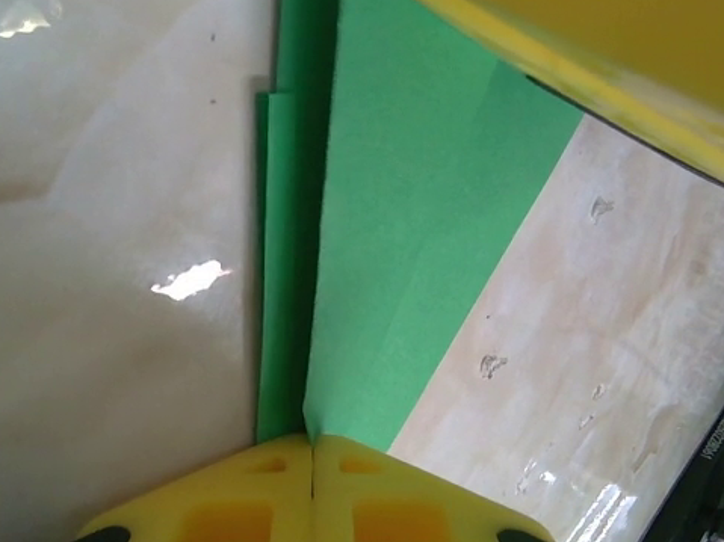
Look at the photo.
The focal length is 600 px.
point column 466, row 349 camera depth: 126 mm
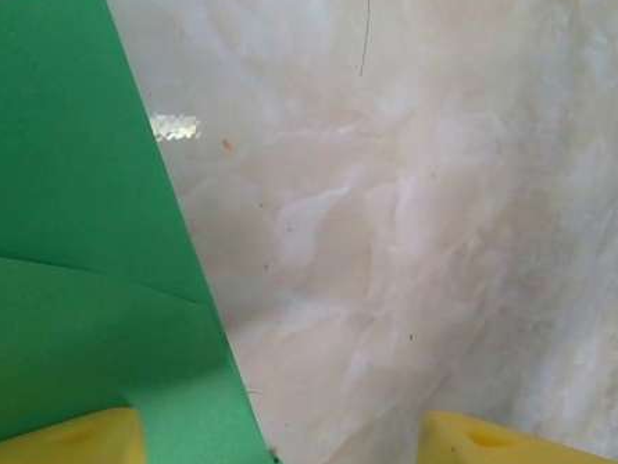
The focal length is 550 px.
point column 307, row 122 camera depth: 107 mm
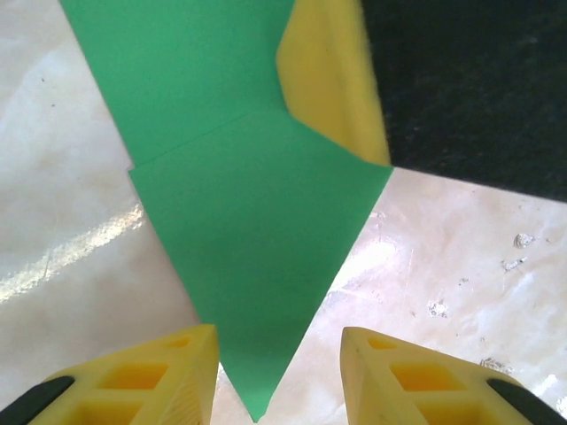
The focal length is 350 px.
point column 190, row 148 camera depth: 105 mm
